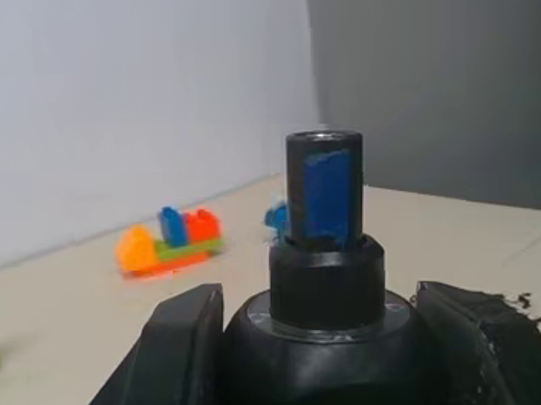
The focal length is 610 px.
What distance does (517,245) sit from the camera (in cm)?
56.3

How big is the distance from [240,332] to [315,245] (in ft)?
0.053

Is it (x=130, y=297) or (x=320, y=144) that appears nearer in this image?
(x=320, y=144)

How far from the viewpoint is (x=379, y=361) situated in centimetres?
7.7

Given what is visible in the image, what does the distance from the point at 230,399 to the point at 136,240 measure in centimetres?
53.9

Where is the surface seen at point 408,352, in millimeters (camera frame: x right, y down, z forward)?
(18, 19, 79)

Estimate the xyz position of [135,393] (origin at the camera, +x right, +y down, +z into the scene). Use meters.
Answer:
(-0.015, 0.021, 0.068)

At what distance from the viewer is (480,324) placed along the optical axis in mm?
74

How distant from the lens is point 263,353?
79 millimetres

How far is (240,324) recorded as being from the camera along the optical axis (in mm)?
86

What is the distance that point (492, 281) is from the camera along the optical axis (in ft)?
1.590

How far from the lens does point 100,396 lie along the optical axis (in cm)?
6.9

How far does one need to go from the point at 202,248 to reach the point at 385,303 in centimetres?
52.5

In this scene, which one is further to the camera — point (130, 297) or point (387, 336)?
point (130, 297)

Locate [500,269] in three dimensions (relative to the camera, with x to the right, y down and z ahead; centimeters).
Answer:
(19.2, 5.6, 50.9)

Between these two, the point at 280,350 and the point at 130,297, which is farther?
the point at 130,297

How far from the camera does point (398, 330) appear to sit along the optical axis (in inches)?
3.18

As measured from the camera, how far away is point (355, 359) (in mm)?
76

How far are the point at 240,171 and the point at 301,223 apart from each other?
0.822 metres
